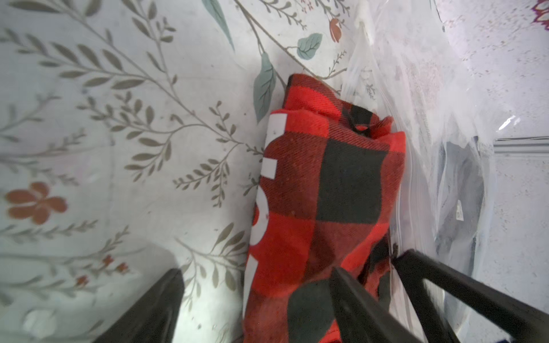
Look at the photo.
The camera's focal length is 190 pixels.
Estimate how far from the lens the spot at <195, 61> is. A rough figure will do. 4 inches.
How far away does the spot at <57, 44> sit from the point where this was shot? A rough figure will do. 3 inches.
Find the depth of the spot at <60, 47>. A rough figure will do. 3 inches.
For this image, determine the depth of the spot at <361, 204>. A rough figure will do. 4 inches.
What's the z-distance of the spot at <475, 165> from the camera? A rough figure will do. 14 inches.
